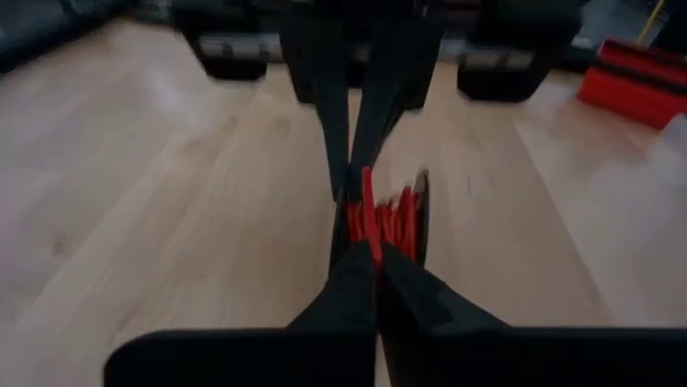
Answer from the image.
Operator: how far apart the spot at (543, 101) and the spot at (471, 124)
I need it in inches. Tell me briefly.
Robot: Roughly 5.1 inches in a straight line.
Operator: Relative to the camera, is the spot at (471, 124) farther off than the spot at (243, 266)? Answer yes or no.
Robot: yes
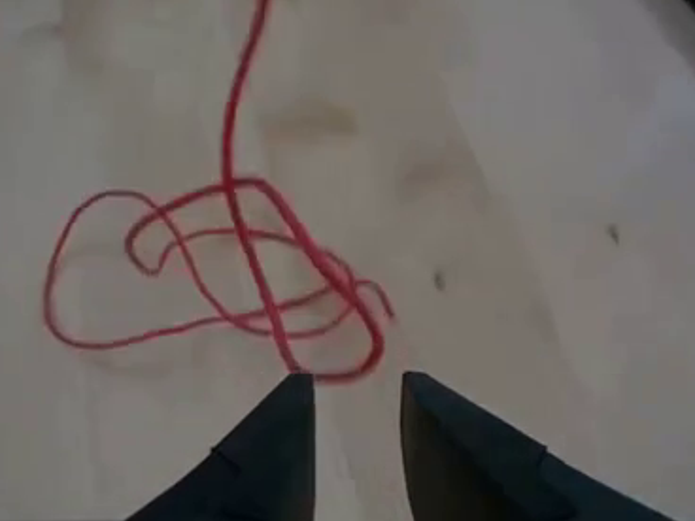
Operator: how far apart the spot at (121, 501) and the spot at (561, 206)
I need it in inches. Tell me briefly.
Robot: Roughly 8.0 inches in a straight line.
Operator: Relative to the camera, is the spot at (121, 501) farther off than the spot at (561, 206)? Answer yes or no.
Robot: no
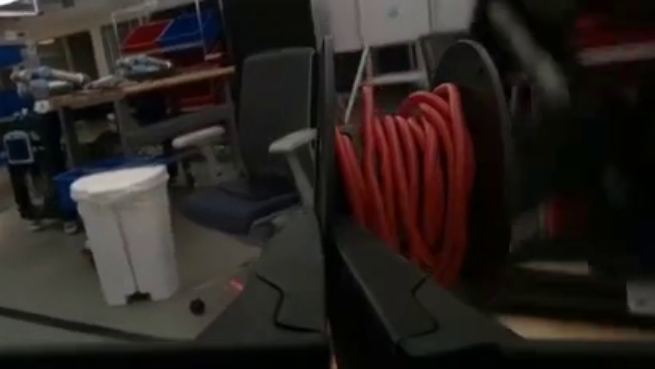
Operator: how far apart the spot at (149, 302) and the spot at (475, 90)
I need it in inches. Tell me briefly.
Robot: Roughly 101.4 inches in a straight line.
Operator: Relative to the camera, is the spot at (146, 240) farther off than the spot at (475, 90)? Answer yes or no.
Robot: yes
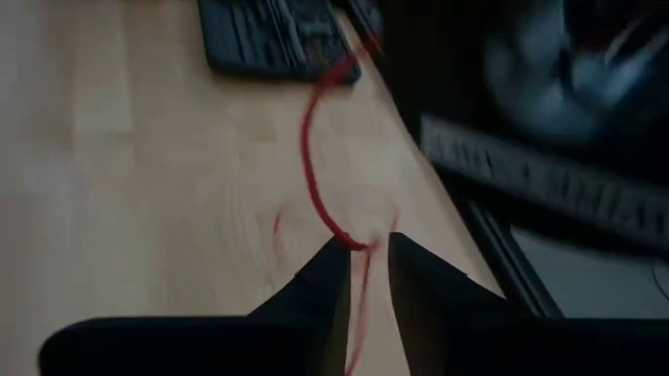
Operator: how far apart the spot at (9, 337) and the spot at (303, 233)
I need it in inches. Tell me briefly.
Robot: Roughly 7.8 inches in a straight line.
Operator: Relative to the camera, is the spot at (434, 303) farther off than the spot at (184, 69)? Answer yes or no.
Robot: no
